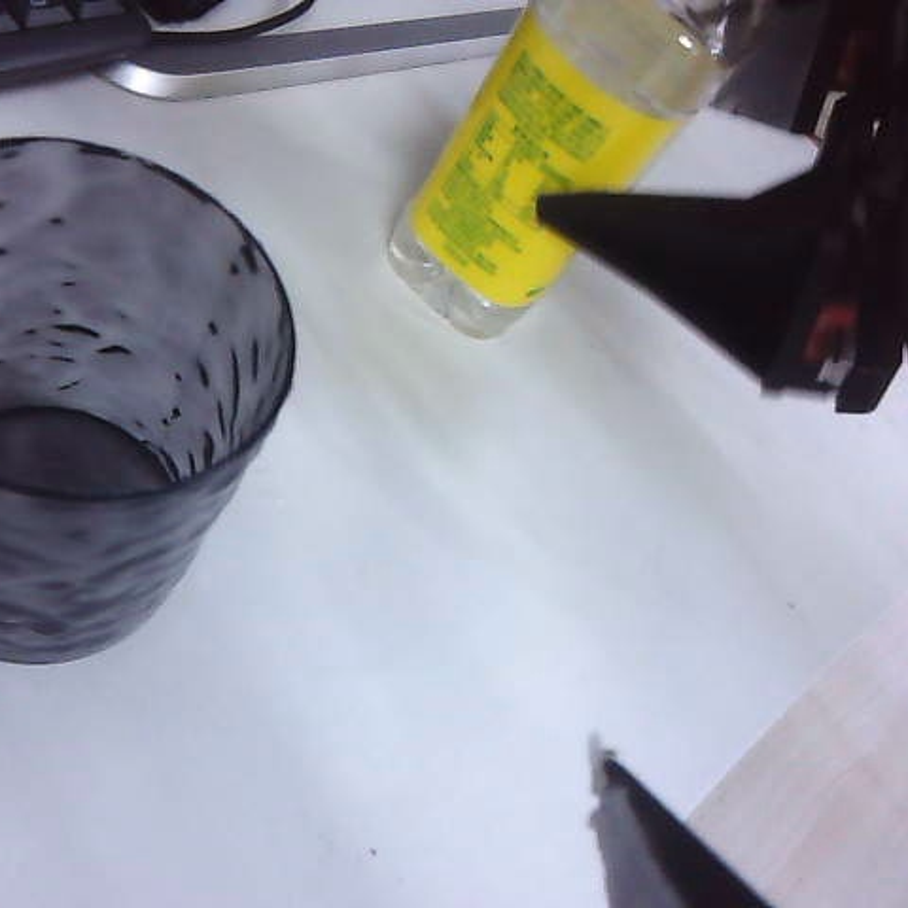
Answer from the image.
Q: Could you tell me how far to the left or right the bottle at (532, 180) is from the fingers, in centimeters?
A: right by 6.3 centimeters
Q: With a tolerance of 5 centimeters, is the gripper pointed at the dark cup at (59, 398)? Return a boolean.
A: false
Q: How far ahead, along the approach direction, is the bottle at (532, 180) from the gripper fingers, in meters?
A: 0.203 meters
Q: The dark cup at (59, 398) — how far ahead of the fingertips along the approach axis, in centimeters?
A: 15.1 centimeters
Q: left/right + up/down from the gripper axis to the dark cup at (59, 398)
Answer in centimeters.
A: left by 7.2 centimeters, down by 2.2 centimeters
